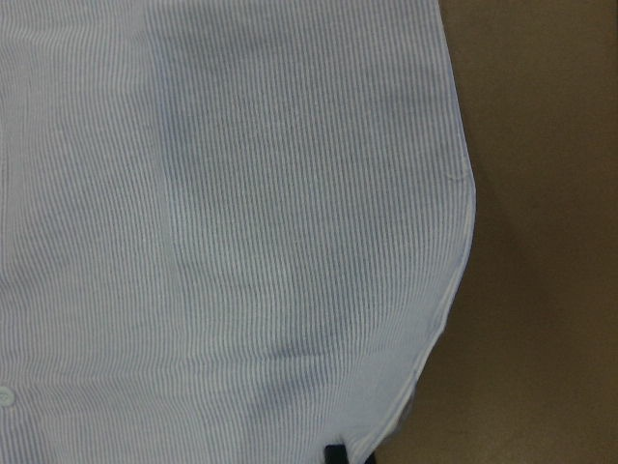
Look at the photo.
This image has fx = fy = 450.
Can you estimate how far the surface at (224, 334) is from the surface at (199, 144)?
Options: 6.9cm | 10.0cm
10.0cm
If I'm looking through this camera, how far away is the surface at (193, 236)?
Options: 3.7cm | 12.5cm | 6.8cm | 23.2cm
23.2cm
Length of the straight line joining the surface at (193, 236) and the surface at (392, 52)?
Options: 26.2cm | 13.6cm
13.6cm
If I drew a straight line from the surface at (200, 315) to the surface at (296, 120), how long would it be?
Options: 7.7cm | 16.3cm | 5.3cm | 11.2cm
11.2cm
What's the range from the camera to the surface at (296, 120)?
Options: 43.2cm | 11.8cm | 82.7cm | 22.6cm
22.6cm
